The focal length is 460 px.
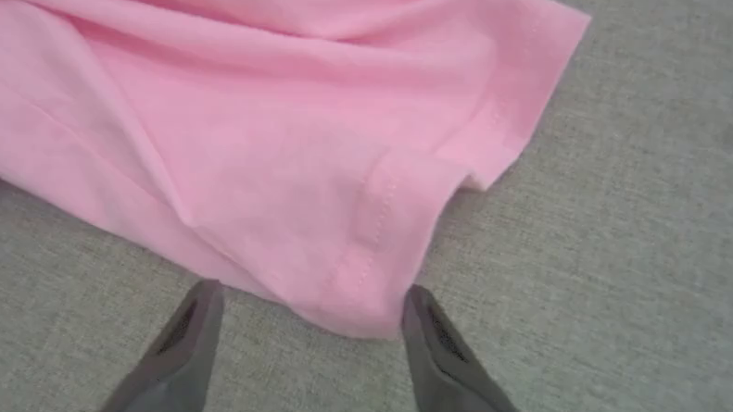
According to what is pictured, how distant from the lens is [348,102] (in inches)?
5.65

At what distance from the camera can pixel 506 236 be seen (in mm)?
138

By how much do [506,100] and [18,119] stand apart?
5.75 inches

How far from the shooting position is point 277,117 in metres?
0.13

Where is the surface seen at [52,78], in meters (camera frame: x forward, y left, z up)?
(0.131, 0.095, 0.040)

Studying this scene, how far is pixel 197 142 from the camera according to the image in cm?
13.1

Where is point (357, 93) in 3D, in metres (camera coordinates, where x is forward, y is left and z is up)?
(0.145, 0.003, 0.034)

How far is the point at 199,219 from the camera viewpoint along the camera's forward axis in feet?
0.40

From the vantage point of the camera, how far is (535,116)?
5.71 inches

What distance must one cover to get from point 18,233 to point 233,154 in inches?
3.21

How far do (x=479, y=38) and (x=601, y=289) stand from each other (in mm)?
79

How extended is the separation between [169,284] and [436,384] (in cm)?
8.5

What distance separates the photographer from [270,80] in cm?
14.4

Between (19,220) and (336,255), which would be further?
(19,220)

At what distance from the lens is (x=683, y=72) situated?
0.550ft

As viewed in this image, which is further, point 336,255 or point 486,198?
point 486,198

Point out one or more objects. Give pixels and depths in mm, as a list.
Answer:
- garment (257,106): 137 mm

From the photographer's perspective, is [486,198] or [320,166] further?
[486,198]
